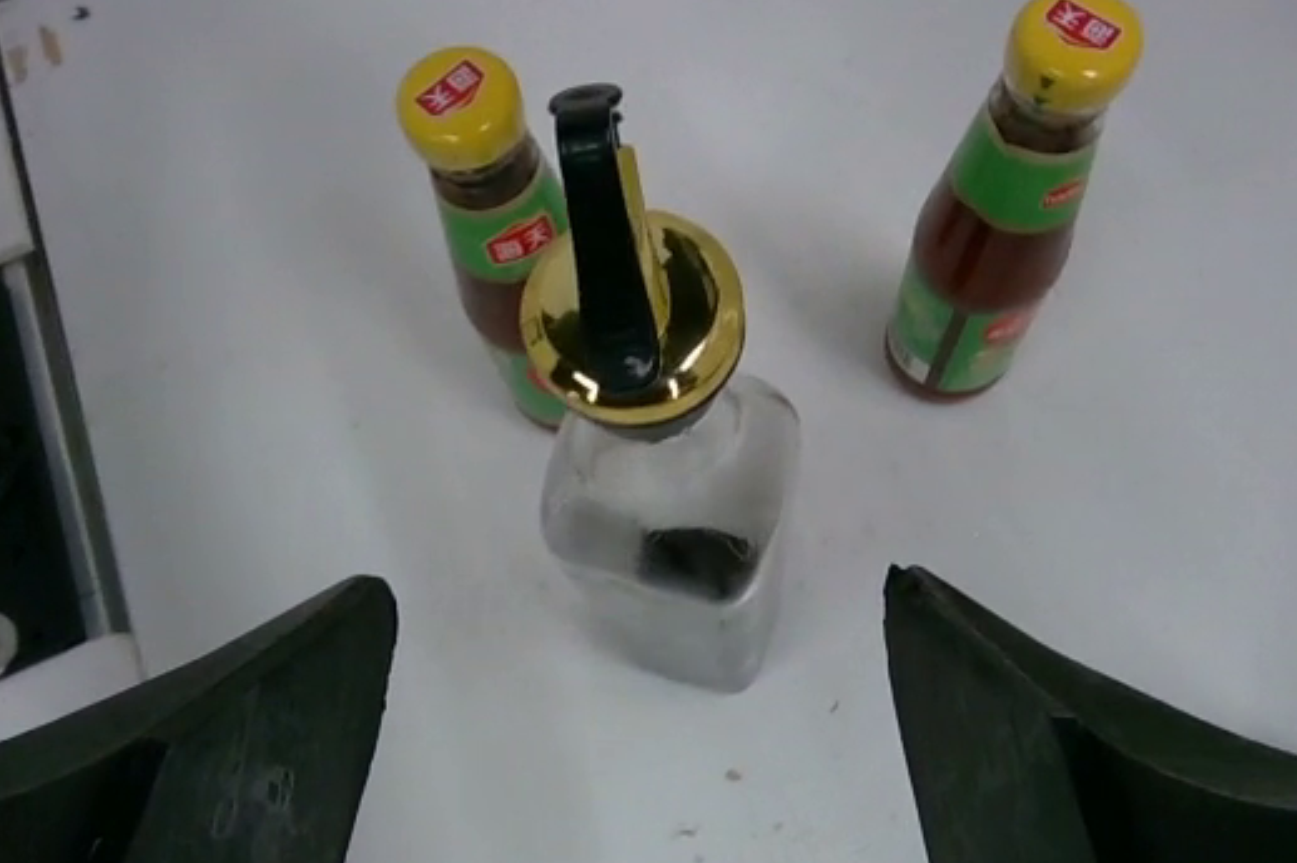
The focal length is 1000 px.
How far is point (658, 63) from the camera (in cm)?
49.2
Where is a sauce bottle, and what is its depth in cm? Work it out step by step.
Pixel: (994, 232)
Edge pixels: (952, 163), (1072, 222)
Apparent span = √((1072 − 952)² + (222 − 163)²) = 134 px
Real span ≈ 4.0 cm
Distance = focal length × real span ÷ apparent span = 1000 × 4.0 ÷ 134 = 29.9 cm
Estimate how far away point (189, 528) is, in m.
0.43
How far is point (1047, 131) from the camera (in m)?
0.27
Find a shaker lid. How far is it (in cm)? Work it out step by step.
Pixel: (630, 297)
Edge pixels: (633, 151), (633, 427)
Apparent span = 427 − 151 = 276 px
Real span ≈ 3.9 cm
Distance = focal length × real span ÷ apparent span = 1000 × 3.9 ÷ 276 = 14.1 cm
